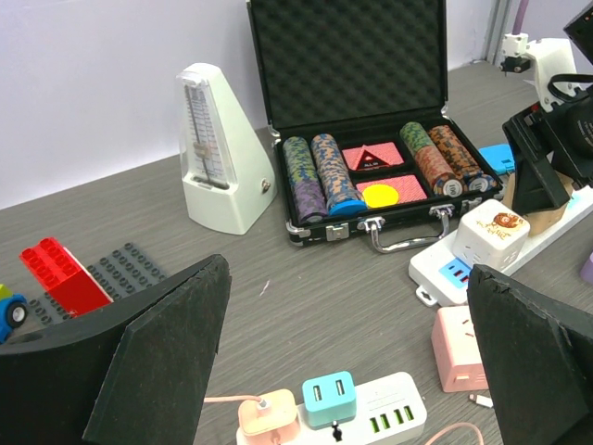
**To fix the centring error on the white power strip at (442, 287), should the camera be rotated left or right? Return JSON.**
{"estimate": "right"}

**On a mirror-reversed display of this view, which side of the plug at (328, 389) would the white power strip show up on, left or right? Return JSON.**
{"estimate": "left"}

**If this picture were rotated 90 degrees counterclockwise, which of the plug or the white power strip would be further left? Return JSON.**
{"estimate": "the white power strip"}

